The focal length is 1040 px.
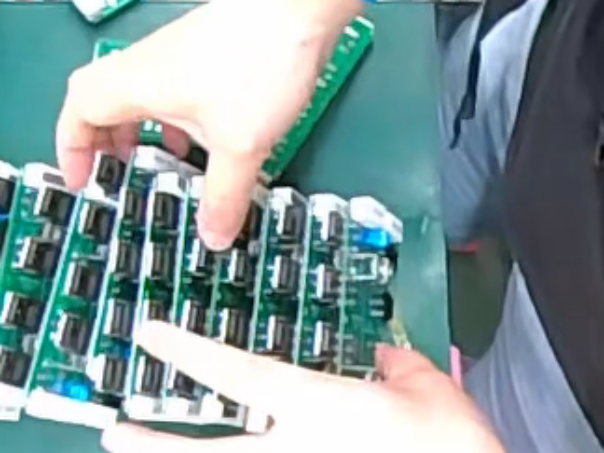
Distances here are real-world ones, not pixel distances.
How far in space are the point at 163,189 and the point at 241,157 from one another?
69 mm

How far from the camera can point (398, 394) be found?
0.424 meters

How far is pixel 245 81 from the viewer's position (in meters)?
0.411

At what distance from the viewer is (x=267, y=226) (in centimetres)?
47.3

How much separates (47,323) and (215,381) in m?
0.091

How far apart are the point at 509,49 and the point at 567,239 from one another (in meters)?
0.147

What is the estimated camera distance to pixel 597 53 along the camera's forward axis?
364 millimetres

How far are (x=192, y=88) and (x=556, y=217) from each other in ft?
0.492

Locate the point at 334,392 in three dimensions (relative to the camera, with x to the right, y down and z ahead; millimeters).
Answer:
(13, 65, 418)

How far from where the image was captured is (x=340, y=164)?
54.8 cm

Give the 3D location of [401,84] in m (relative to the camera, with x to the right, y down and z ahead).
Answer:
(0.055, -0.078, 0.574)

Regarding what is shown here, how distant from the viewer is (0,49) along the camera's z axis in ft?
1.745

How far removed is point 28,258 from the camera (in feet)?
1.486

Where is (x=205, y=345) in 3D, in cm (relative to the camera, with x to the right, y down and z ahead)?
(-3.9, 4.8, 42.1)

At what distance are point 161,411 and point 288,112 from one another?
14.3cm

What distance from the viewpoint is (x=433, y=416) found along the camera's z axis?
41.1 centimetres

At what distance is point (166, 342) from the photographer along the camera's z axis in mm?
423

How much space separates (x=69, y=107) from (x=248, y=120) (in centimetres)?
9.1
